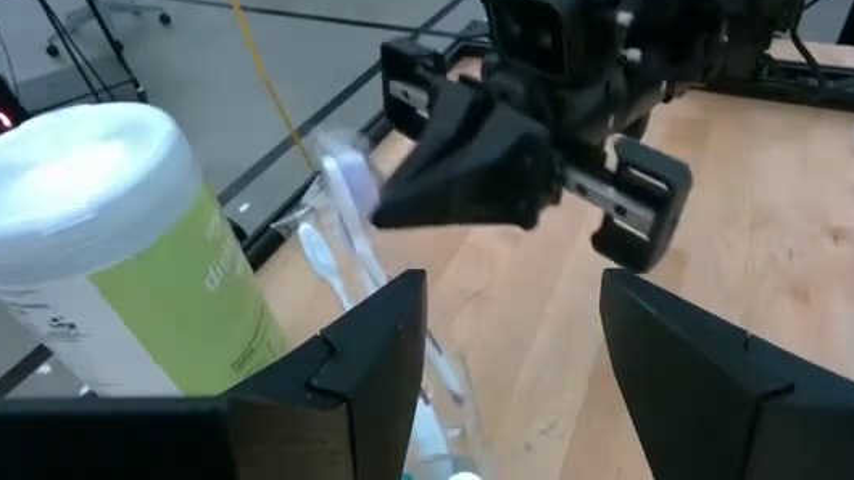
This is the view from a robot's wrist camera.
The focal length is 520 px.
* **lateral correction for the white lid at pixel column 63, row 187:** left
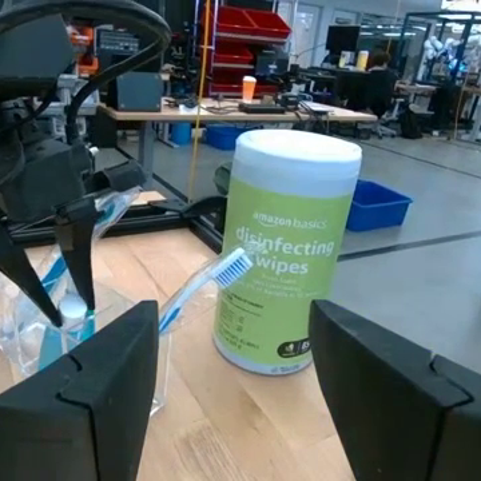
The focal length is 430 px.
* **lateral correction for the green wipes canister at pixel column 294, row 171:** right
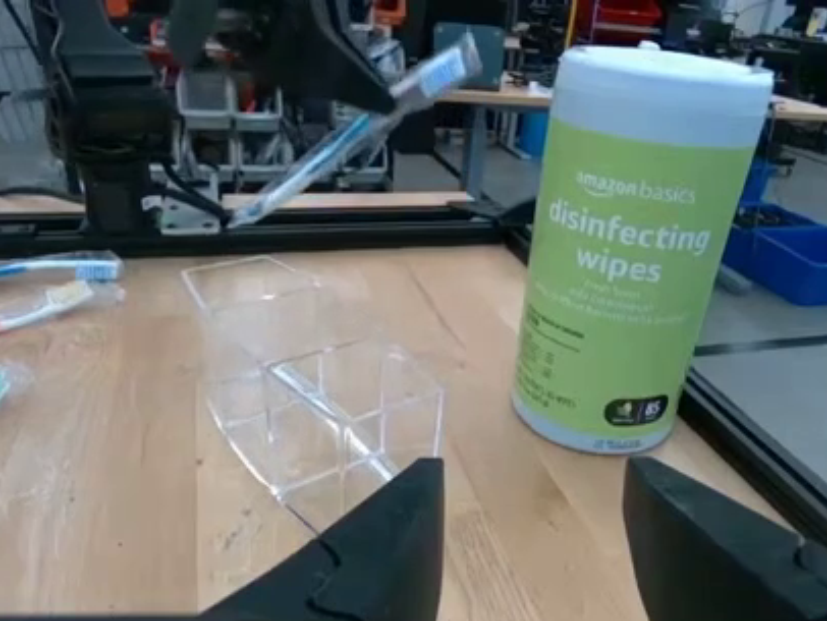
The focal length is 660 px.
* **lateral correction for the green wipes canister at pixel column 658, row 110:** right
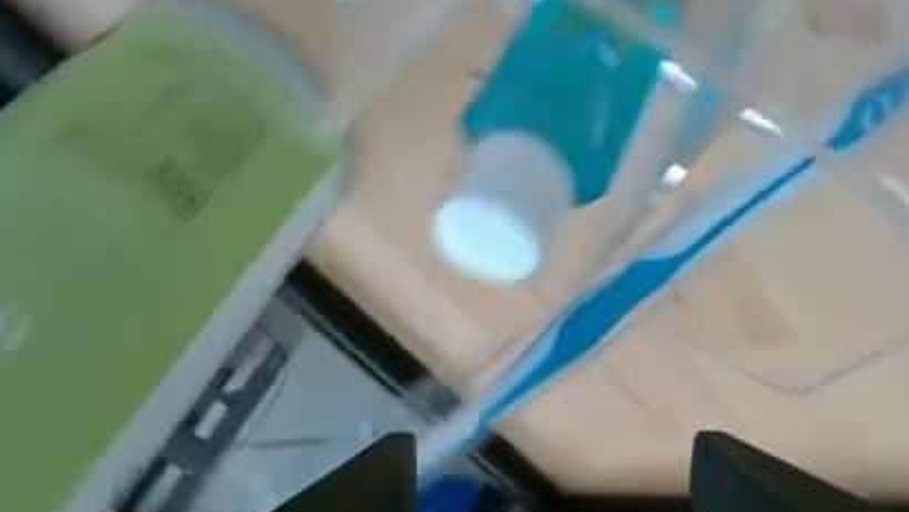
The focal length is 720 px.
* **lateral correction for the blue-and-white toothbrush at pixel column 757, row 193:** right
